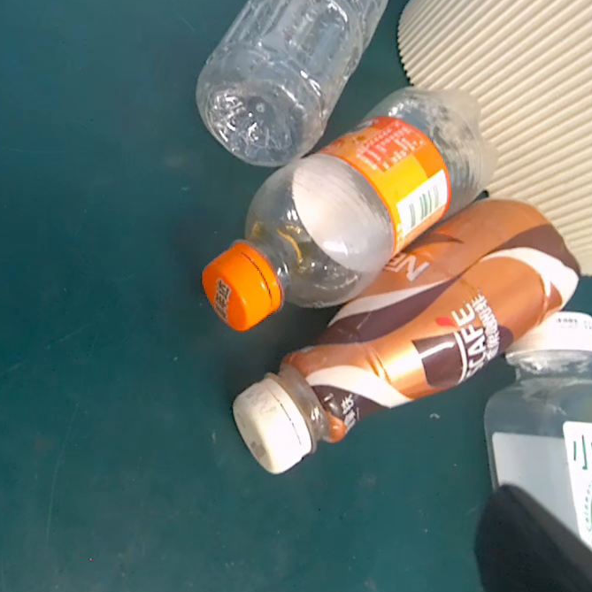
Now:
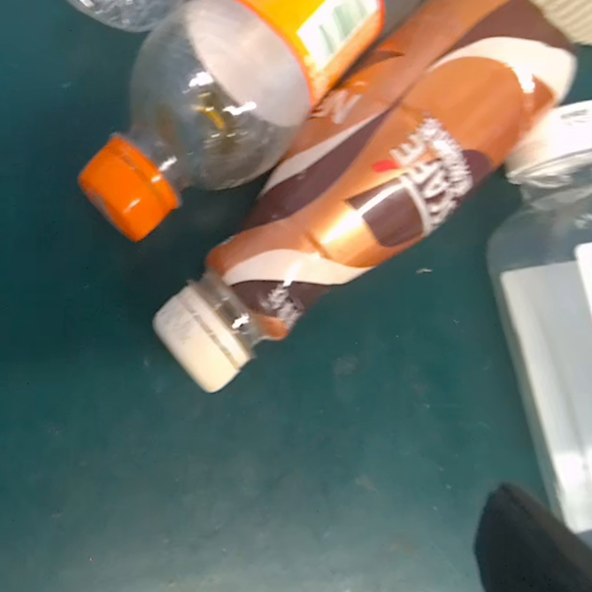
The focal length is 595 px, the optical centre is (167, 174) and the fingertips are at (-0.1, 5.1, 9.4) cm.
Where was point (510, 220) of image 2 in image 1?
[503, 392]
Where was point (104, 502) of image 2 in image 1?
[161, 552]
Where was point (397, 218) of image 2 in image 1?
[446, 365]
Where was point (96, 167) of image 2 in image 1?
[225, 262]
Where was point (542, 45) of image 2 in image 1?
[559, 263]
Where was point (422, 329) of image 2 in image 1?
[429, 464]
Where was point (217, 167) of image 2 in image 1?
[307, 288]
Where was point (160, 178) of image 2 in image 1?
[275, 284]
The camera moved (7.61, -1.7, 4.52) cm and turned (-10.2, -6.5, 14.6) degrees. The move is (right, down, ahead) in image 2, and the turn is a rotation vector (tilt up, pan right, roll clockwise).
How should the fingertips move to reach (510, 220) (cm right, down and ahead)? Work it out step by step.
Same point in image 1: (503, 392)
Lens distortion: small
Corrected for the turn = (503, 392) rotated by (10.2, 6.5, -14.6) degrees = (617, 189)
Disparity in x = 617 - 510 = 107 px
Pixels from centre = 617 - 167 = 450 px
Depth = (focal length × move right - pixels from centre × move ahead) / disparity = (595 × 7.61 - 450 × 4.52) / 107 = (4527.95 - 2034) / 107 = 2493.95 / 107 = 23.3 cm
Right of the camera = (x - centre x) × depth / focal length = (510 - 167) × 23.3 / 595 = 13.4 cm
Down from the camera = (y - centre y) × depth / focal length = (220 - 174) × 23.3 / 595 = 1.8 cm
From the fingertips = (right, down, depth) - fingertips = (13.4, 1.8, 23.3) - (-0.1, 5.1, 9.4) = (13.5, -3.3, 13.9) cm
Would closing now pinch that exact spot? no
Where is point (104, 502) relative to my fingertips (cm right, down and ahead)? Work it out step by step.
Same point in image 1: (161, 552)
Lens distortion: small
Corrected for the turn = (161, 552) rotated by (10.2, 6.5, -14.6) degrees = (302, 404)
Disparity in x = 302 - 104 = 198 px
Pixels from centre = 302 - 167 = 135 px
Depth = (focal length × move right - pixels from centre × move ahead) / disparity = (595 × 7.61 - 135 × 4.52) / 198 = (4527.95 - 610.2) / 198 = 3917.75 / 198 = 19.8 cm
Right of the camera ≈ -2.1 cm
Down from the camera ≈ 10.1 cm
From the fingertips = (right, down, depth) - fingertips = (-2.1, 10.1, 19.8) - (-0.1, 5.1, 9.4) = (-2.0, 5.0, 10.4) cm
Would closing now pinch that exact spot? no
